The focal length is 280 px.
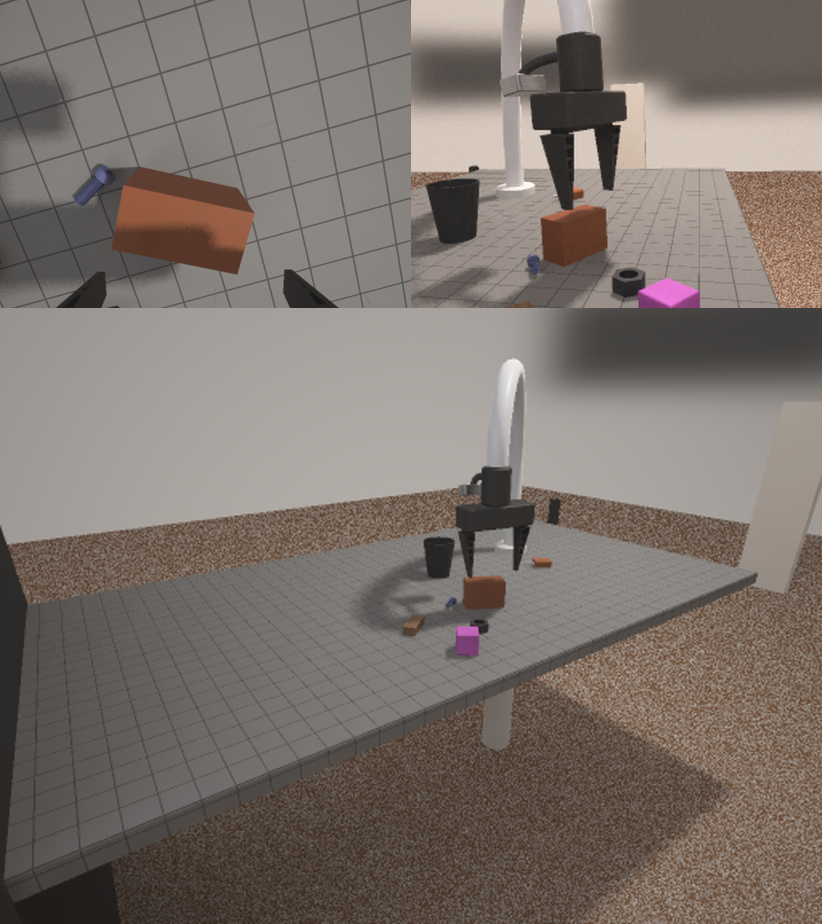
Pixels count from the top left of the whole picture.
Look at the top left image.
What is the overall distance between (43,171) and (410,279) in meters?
0.321

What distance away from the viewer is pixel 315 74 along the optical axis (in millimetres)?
213

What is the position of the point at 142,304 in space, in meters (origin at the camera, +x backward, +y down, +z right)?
(-0.232, 0.130, -0.055)

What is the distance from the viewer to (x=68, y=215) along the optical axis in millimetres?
216

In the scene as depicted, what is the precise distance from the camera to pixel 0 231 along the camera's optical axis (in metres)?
0.214

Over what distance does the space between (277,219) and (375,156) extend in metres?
0.091

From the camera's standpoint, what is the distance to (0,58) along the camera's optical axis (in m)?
0.195

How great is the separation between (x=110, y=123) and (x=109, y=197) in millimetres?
59

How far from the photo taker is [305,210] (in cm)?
22.9

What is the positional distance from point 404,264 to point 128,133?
25.6 cm

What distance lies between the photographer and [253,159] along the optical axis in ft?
0.719

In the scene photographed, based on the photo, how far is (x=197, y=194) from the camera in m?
0.177

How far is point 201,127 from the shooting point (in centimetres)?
21.3

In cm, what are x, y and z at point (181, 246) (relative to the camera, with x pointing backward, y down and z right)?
(-16.7, 5.7, -1.5)

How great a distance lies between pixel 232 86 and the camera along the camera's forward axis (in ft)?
0.688

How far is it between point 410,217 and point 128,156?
0.236 meters

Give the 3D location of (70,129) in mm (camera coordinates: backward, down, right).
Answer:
(-206, -19, -103)
